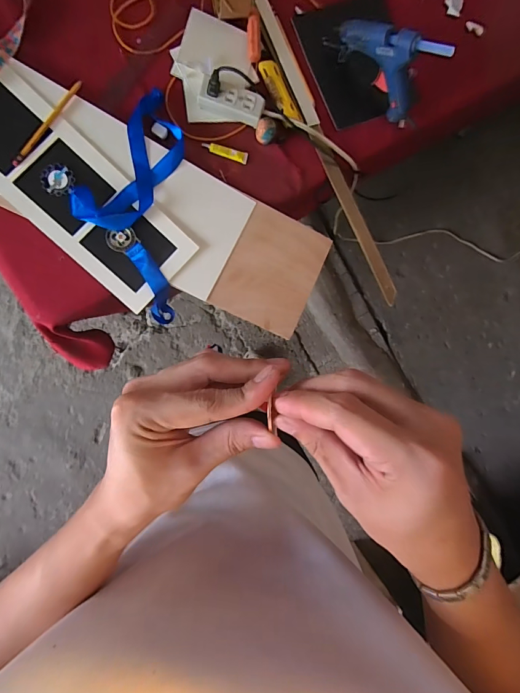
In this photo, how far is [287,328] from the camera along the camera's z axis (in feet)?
2.13

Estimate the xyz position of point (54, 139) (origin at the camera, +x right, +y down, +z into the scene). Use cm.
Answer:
(-32.7, -32.9, 58.1)

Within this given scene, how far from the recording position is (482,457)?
1519mm

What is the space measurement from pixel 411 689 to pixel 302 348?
3.997 feet

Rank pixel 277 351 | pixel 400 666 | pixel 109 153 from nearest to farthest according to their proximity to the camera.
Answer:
1. pixel 400 666
2. pixel 109 153
3. pixel 277 351

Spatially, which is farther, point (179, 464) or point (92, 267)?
point (92, 267)

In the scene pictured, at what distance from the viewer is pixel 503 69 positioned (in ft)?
2.42

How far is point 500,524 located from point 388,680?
1618mm

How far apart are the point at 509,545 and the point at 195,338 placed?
144.6 centimetres

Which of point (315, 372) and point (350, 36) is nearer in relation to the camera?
point (350, 36)

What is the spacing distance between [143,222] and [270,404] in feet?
1.65

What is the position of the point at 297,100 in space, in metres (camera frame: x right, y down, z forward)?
(0.067, -0.439, 0.651)

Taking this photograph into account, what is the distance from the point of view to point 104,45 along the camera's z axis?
61.2 centimetres

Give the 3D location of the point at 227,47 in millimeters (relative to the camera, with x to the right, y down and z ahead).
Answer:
(-56, -513, 626)

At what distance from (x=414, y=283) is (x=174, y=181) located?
3.903 feet

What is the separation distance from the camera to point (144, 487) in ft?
0.70

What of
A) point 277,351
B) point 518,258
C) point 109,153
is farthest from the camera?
point 518,258

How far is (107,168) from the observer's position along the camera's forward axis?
1.942 feet

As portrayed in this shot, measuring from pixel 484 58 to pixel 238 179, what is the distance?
55.9 centimetres

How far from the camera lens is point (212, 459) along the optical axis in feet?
0.72

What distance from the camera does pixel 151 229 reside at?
0.61 metres

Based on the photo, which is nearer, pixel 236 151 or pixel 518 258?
pixel 236 151

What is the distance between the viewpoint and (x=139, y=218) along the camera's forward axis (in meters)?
0.60
